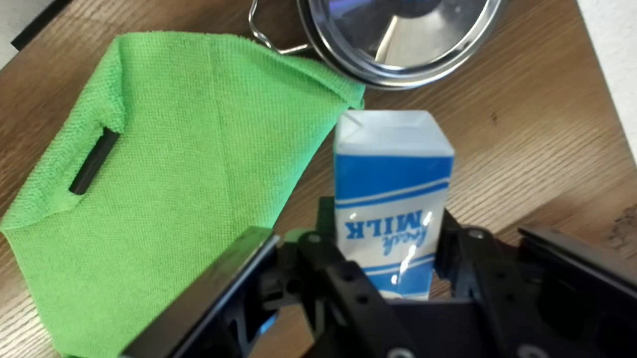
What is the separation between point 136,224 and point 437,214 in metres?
0.197

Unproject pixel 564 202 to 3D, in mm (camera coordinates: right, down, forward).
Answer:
(181, 16, 270)

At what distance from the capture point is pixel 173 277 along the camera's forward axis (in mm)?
256

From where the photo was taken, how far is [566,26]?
0.216m

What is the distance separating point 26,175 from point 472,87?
0.279 meters

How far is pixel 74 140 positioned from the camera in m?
0.213

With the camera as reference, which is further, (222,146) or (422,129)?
(222,146)

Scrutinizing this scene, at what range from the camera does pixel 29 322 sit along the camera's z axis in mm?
272

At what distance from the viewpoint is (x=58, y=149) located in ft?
0.702

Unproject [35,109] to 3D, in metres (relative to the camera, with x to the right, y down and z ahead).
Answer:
(-0.160, -0.040, 0.207)

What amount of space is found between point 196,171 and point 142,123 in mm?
42

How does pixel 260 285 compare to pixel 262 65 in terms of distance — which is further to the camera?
pixel 262 65

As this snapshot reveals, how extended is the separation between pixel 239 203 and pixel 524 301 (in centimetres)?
17.8

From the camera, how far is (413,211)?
12.8 cm

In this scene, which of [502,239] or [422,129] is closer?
[422,129]

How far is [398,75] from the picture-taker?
198 mm

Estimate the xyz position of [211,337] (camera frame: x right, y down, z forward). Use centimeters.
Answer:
(-2.4, 3.5, 8.2)

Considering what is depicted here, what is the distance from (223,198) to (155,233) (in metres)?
0.055

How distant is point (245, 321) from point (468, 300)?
6.1cm

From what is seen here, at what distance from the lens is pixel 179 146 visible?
220 mm

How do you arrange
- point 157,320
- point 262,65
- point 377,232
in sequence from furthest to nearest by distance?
1. point 262,65
2. point 377,232
3. point 157,320

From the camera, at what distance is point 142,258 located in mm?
251

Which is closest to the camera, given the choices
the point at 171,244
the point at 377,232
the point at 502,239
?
the point at 377,232
